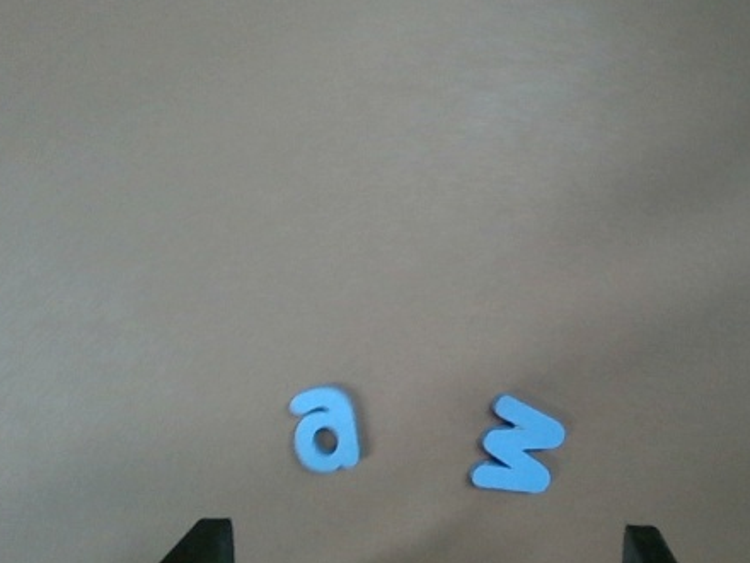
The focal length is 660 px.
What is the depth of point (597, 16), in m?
0.270
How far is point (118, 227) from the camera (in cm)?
25.0
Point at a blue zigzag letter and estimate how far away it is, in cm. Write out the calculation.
Position in the image: (536, 432)
Edges: (506, 490), (532, 407)
Size in the image = sqrt((532 - 506)^2 + (490 - 407)^2) = 87 px
Physical size ≈ 3.5 cm
Depth = focal length * physical size / size in the image = 660 * 3.5 / 87 = 26.6 cm
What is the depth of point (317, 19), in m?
0.256
